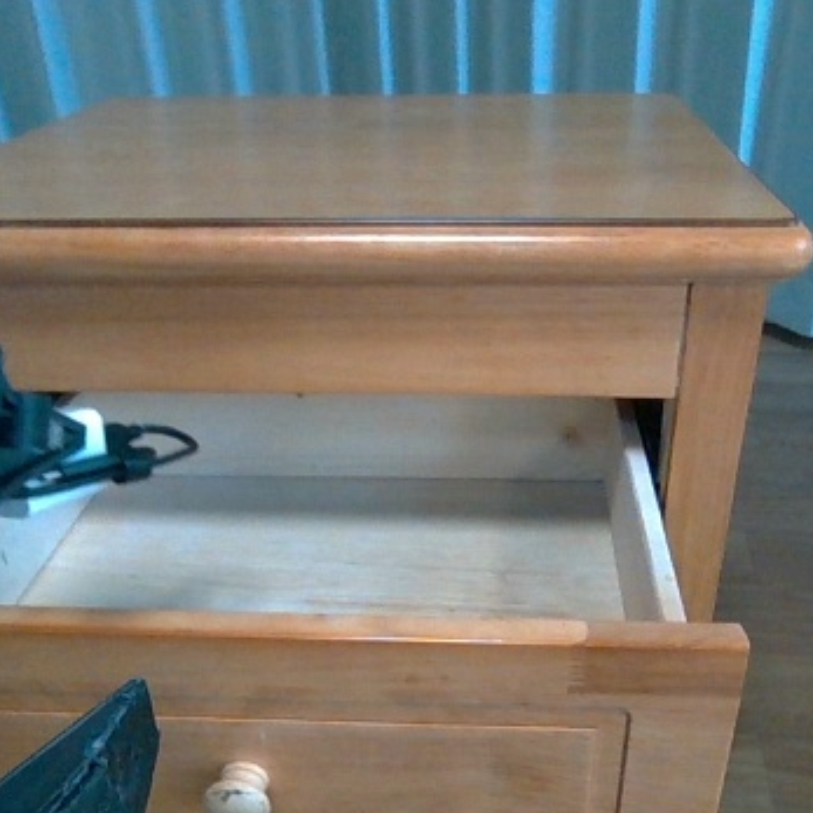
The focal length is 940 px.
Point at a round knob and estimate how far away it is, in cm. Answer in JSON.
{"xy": [240, 804], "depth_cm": 34.3}
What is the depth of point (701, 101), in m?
1.37
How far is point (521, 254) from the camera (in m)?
0.42
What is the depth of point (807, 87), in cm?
133.7
